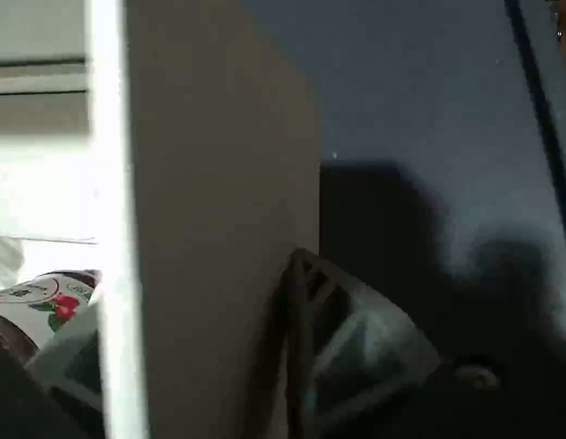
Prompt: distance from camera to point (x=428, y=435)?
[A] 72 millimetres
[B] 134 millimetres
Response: [A]

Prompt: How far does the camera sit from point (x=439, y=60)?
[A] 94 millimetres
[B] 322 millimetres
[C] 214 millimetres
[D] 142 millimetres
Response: [B]

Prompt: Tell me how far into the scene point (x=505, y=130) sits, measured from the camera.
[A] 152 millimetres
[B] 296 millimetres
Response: [B]

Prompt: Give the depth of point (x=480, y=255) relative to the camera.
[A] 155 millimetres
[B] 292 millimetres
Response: [B]

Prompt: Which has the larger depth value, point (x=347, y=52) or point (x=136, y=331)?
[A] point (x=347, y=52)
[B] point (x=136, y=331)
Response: [A]

